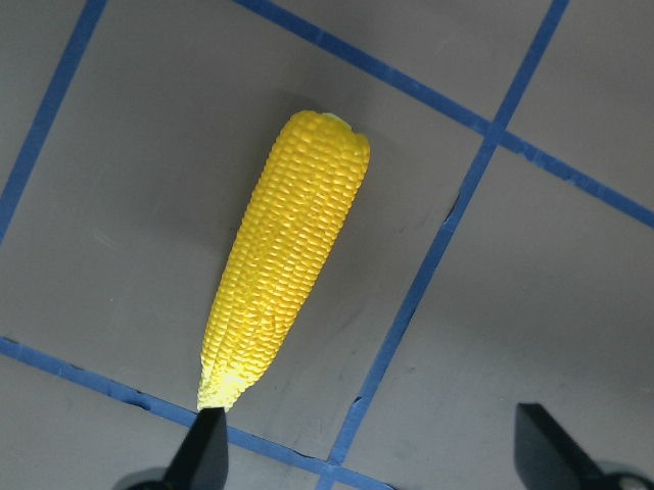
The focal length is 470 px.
Under 20 cm from the camera, the spot at pixel x=328, y=419? (yes/no)
no

The spot at pixel x=560, y=224 closer than 10 cm to the lens? (yes/no)
no

For this image, is the spot at pixel x=406, y=407 less than 60 cm away from the camera? (yes/no)
yes

Give me the range from the camera to the spot at pixel x=614, y=397.
approximately 32.6 cm

Quick one: depth of the spot at pixel x=357, y=235?
approximately 29.0 cm

